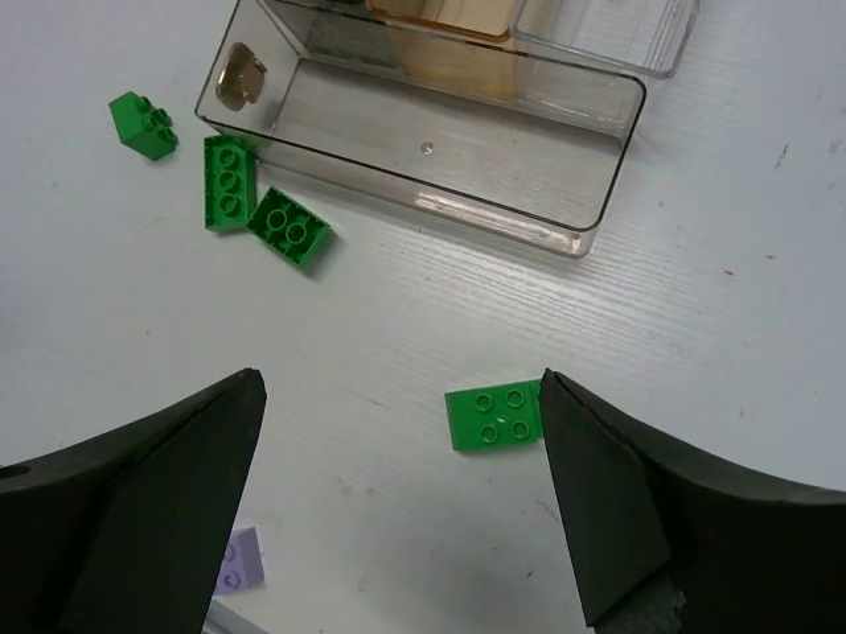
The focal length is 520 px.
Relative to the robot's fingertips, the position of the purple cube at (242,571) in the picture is lower.
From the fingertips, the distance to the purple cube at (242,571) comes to 9.1 in.
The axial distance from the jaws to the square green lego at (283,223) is 6.9 in.
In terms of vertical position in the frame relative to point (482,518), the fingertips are further up.
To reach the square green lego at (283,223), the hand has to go left.
